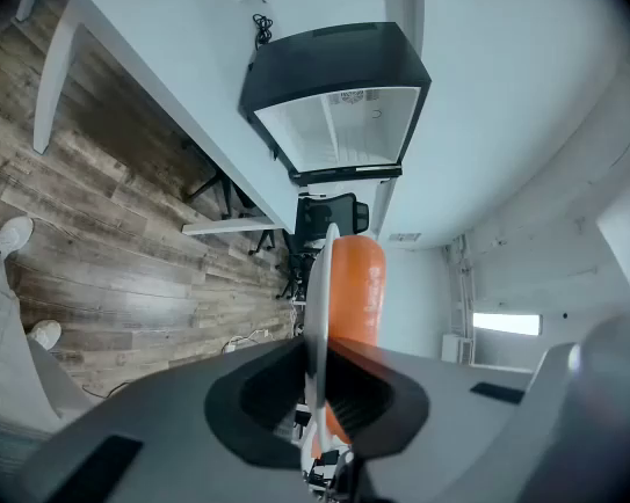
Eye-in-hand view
the orange food near (x=356, y=283) distance from point (x=435, y=333):
13.7 feet
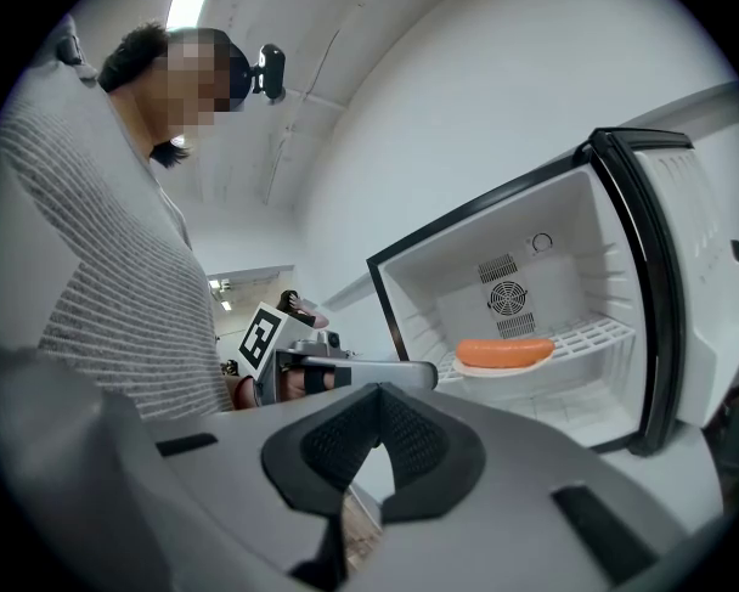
the plate near (x=502, y=367) distance from point (x=225, y=305):
15.3 feet
